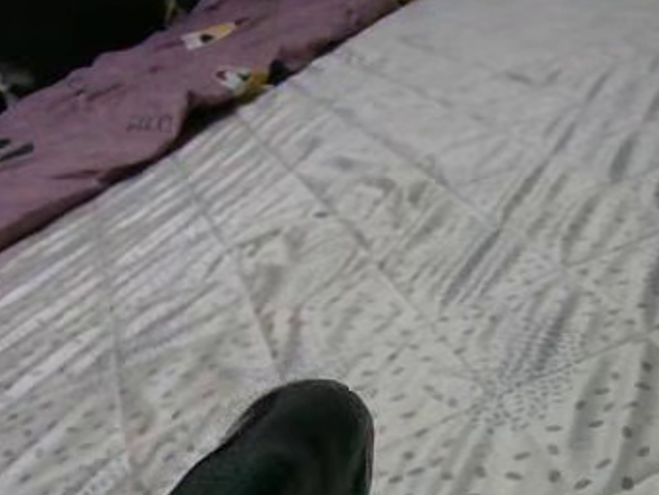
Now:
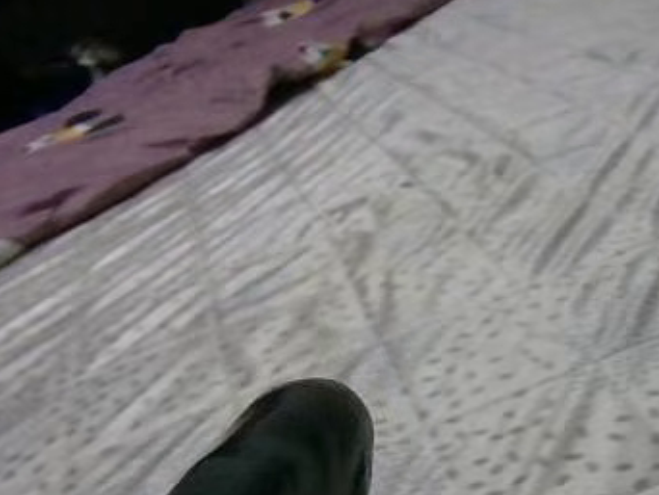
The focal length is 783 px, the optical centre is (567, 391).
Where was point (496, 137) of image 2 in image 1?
[413, 163]
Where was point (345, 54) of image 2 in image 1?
[267, 78]
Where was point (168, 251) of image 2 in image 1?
[72, 289]
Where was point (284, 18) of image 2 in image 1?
[204, 41]
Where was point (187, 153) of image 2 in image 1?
[98, 184]
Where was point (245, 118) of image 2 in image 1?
[160, 146]
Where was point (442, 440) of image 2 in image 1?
hidden
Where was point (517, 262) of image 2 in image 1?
[426, 294]
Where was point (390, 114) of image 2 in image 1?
[308, 140]
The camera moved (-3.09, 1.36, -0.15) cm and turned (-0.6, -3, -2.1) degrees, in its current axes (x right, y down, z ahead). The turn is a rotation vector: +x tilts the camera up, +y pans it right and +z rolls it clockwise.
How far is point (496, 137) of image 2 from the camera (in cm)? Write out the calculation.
Match in image 1: (413, 163)
Lens distortion: small
Without the rotation = (413, 163) rotated by (0.6, 3, 2.1) degrees = (463, 151)
Parallax in x = 463 - 496 = -33 px
Pixels from centre = 463 - 567 = -104 px
Depth = (focal length · move right - pixels from centre · move ahead) / parallax = (783 · (-3.09) - (-104) · (-0.15)) / (-33) = (-2419.47 - 15.6) / (-33) = -2435.07 / (-33) = 73.8 cm
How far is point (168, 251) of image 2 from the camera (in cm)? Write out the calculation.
Match in image 1: (72, 289)
Lens distortion: small
Without the rotation = (72, 289) rotated by (0.6, 3, 2.1) degrees = (131, 267)
Parallax in x = 131 - 168 = -37 px
Pixels from centre = 131 - 567 = -436 px
Depth = (focal length · move right - pixels from centre · move ahead) / parallax = (783 · (-3.09) - (-436) · (-0.15)) / (-37) = (-2419.47 - 65.4) / (-37) = -2484.87 / (-37) = 67.2 cm
